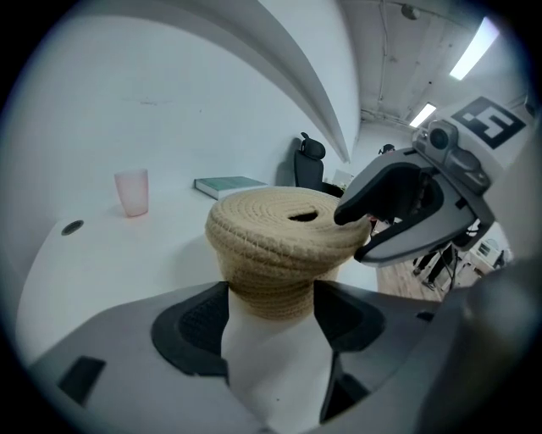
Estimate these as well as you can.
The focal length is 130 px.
real distance pixel 352,124 to the box at 271,297 (centimetres): 304.6
sensor-to-box at 271,297 distance (centimetres): 8.5
range to pixel 236,116 (centimetres): 45.5
point-to-point distance pixel 276,138–pixel 160,155 (centimetres): 63.7
true distance pixel 236,116 to pixel 224,111 (centimetres): 6.3
pixel 276,138 z-depth (centimetres): 72.2
pixel 224,111 observed depth (centimetres): 40.4
which nearer pixel 160,155 vs pixel 352,124: pixel 160,155
